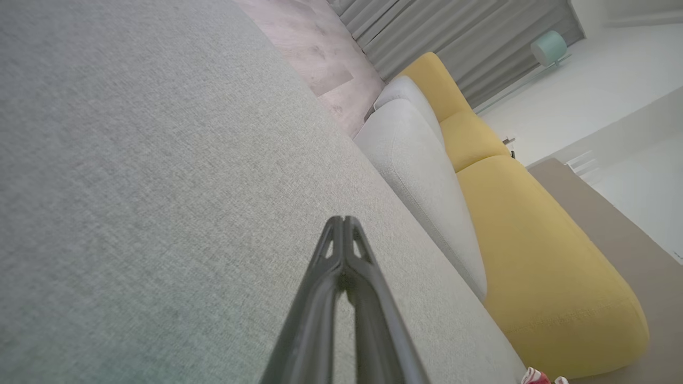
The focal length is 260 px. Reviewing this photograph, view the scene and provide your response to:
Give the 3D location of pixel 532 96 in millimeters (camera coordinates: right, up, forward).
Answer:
(1865, 1041, 2477)

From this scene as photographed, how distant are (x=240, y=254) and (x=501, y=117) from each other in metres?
3.105

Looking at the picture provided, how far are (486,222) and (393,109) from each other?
25.91 inches

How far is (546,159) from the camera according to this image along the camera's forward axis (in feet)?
5.501

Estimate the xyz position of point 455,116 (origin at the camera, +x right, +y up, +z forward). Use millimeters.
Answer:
(1106, 845, 2513)

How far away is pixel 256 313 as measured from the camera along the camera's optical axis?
0.455ft

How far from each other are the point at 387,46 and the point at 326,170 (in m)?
3.555

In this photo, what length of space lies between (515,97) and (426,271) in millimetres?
3207

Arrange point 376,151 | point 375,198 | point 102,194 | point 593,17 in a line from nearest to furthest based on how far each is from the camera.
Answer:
point 102,194 → point 375,198 → point 376,151 → point 593,17

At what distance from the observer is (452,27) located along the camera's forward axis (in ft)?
9.733

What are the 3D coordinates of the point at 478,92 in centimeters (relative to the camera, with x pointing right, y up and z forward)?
(173.8, 141.2, 325.1)

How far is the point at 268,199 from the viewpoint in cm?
18.2

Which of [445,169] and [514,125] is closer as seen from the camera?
[445,169]

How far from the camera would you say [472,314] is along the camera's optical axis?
0.394m

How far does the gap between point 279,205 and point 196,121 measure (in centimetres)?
7.6

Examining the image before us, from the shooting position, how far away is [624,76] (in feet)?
5.721

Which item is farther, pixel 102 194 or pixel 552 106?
pixel 552 106

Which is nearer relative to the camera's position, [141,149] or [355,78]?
[141,149]

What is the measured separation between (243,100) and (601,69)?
3041 millimetres

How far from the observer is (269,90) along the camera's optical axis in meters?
0.261

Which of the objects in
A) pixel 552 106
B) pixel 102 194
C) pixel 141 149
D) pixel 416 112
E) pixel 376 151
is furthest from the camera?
pixel 552 106

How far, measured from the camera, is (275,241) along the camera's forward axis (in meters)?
0.169

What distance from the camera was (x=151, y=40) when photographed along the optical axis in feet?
0.576
